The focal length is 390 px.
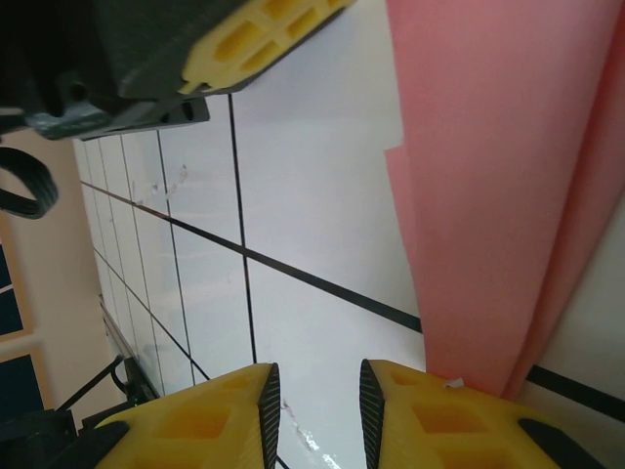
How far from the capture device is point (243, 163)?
15.3 cm

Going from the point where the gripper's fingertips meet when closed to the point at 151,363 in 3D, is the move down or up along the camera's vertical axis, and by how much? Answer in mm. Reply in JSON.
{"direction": "down", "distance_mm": 94}

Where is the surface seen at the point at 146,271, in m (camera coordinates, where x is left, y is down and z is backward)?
(0.141, 0.028, -0.327)

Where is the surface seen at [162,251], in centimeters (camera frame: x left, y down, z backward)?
(10.6, 0.9, -27.3)

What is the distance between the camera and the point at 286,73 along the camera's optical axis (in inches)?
4.71

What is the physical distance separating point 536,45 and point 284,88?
7.6 centimetres

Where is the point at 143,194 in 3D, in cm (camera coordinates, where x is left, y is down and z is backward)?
(12.6, -3.3, -28.6)

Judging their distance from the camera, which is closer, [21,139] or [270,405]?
[270,405]

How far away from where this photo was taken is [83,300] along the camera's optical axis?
2.059 feet

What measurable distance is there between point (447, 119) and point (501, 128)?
0.012 meters

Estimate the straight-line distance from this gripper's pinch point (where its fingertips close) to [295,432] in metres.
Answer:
0.083

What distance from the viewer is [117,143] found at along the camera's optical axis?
1.050ft

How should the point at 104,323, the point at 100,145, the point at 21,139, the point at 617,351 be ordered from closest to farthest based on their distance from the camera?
the point at 617,351
the point at 100,145
the point at 21,139
the point at 104,323

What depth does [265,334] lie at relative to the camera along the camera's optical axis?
0.167 m

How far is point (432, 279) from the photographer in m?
0.089

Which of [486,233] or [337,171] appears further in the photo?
[337,171]

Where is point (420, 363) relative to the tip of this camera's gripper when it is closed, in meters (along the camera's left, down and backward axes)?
(-0.026, -0.002, -0.005)

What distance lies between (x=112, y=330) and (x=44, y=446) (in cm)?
26.5

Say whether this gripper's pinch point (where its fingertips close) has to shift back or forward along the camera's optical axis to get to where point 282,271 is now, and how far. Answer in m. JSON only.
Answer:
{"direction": "forward", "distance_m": 0.052}

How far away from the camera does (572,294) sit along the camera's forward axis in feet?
0.219

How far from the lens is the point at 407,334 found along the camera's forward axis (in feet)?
0.328

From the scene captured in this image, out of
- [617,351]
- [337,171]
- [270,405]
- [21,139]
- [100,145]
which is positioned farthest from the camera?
[21,139]

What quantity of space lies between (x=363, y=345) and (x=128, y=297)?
1.244 feet

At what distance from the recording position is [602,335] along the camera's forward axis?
6.4 cm

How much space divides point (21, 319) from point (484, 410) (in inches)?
27.77

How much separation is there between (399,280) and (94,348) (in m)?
0.710
